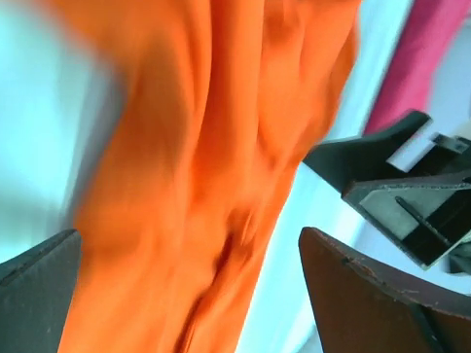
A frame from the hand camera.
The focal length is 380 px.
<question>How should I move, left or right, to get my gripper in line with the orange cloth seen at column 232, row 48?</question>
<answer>Right</answer>
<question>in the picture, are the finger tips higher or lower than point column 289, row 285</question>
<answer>Higher</answer>
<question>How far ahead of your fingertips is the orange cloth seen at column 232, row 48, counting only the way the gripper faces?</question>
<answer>8.3 cm</answer>
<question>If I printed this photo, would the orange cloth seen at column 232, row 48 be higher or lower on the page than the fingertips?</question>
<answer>Higher</answer>
